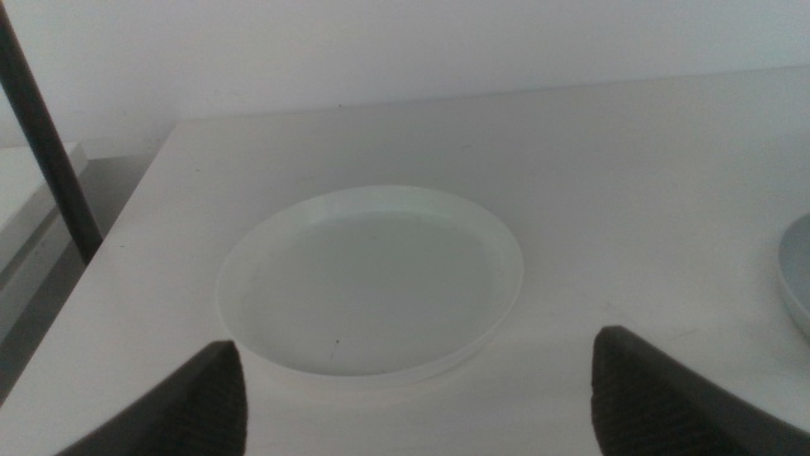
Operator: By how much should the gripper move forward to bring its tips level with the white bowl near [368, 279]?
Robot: The white bowl near [368, 279]: 23.1 centimeters.
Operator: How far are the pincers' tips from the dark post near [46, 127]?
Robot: 37.4 centimeters from the fingertips.
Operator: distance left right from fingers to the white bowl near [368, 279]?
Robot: Looks like 2.7 centimeters left.
